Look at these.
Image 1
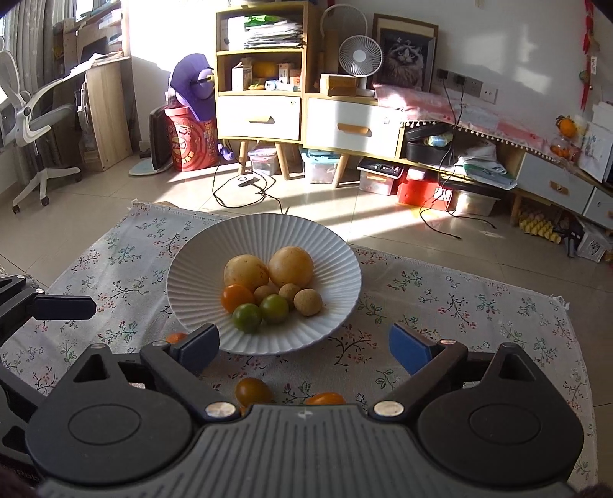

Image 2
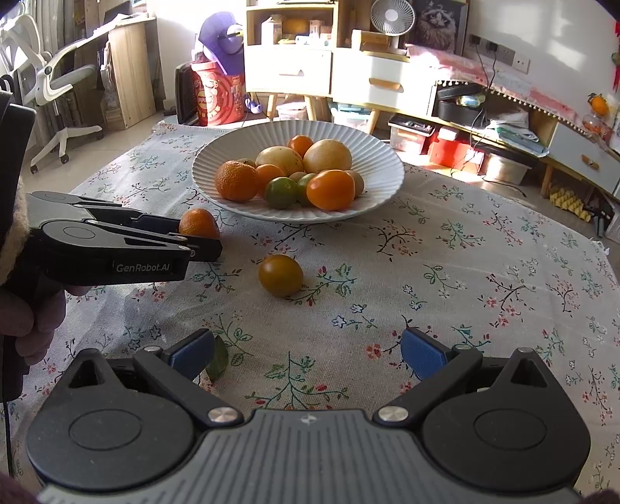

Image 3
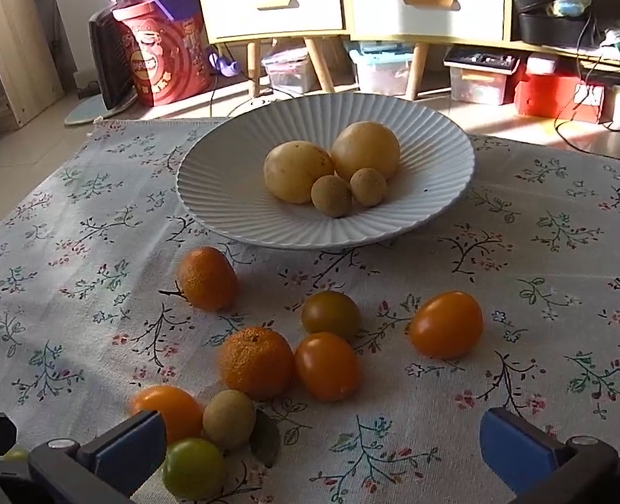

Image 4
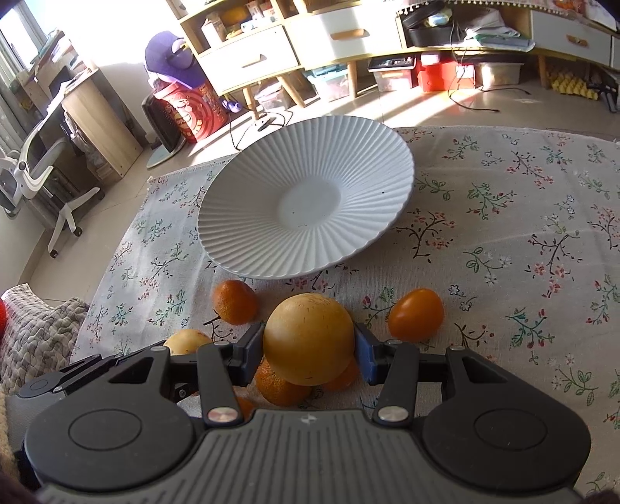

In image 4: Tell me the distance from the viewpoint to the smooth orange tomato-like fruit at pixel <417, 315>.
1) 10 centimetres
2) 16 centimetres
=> 2)
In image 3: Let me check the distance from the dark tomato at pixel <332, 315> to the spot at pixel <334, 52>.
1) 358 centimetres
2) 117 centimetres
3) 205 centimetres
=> 2)
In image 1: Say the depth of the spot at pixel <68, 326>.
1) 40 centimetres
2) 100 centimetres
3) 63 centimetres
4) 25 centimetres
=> 4)
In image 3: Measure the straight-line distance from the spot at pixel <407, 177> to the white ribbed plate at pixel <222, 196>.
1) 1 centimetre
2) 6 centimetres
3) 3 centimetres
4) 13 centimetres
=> 4)
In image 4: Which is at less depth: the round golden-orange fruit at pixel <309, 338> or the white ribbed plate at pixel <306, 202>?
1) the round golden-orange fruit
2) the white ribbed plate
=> 1)
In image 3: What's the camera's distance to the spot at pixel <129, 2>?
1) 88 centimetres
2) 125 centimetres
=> 2)
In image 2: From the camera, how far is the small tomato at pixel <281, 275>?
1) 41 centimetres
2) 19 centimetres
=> 2)
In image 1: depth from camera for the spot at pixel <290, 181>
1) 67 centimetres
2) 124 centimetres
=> 2)
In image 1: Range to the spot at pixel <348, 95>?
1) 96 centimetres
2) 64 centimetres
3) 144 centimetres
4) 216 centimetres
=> 1)
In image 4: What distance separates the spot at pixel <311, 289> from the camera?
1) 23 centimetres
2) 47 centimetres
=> 1)
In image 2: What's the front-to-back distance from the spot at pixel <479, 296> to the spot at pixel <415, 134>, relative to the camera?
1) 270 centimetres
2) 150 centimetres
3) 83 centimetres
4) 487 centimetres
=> 3)
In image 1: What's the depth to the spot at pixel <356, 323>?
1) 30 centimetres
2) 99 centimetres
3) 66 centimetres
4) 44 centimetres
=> 1)
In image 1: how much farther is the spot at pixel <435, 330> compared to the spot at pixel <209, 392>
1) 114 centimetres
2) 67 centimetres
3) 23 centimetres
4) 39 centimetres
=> 3)
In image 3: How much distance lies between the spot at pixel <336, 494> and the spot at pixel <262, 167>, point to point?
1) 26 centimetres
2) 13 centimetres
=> 1)
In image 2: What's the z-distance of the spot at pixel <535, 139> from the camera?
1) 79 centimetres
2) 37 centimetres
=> 1)
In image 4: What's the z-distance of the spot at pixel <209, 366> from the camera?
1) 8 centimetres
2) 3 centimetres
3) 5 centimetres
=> 1)
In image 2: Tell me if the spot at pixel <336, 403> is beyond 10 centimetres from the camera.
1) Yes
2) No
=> 1)
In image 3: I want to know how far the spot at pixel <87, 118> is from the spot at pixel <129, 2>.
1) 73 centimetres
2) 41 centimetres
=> 2)
